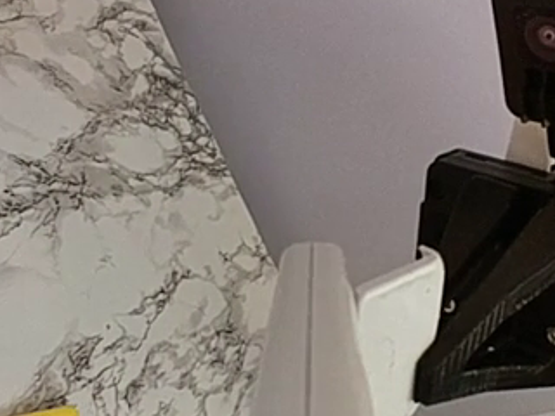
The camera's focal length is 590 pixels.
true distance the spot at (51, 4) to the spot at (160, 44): 0.16 meters
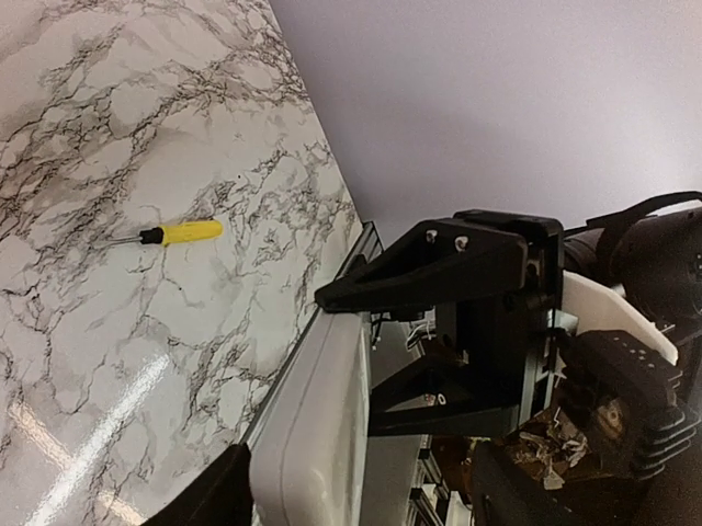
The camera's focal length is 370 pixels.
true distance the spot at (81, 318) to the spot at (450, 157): 0.63 meters
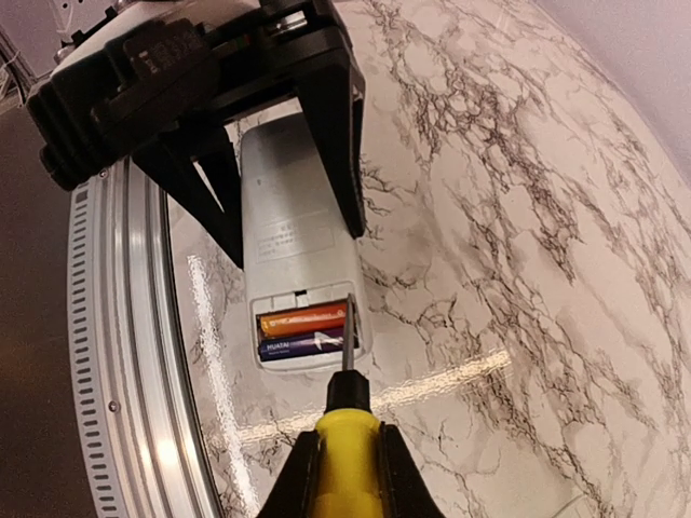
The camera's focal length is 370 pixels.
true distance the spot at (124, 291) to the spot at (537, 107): 0.55 meters
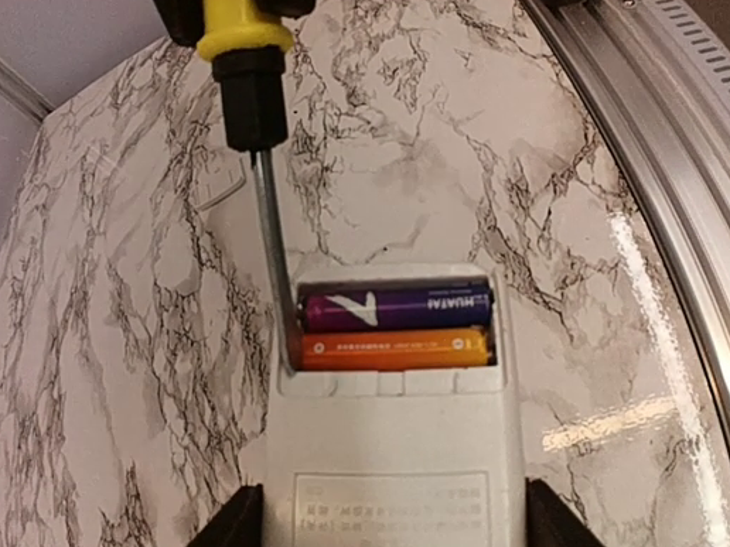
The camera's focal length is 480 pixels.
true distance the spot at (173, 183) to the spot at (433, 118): 0.25 meters
